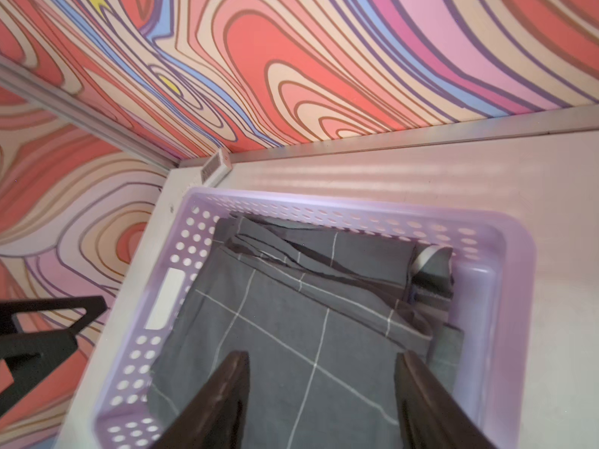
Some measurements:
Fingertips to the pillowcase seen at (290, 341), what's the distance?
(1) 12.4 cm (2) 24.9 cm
(1) 12.4 cm
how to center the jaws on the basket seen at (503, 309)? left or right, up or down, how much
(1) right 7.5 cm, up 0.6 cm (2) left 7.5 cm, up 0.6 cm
(1) right 7.5 cm, up 0.6 cm
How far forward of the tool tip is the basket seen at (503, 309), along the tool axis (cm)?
2.2 cm
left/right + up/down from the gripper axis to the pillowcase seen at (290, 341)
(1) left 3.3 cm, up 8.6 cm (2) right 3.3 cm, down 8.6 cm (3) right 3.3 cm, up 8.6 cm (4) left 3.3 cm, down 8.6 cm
(4) left 3.3 cm, down 8.6 cm
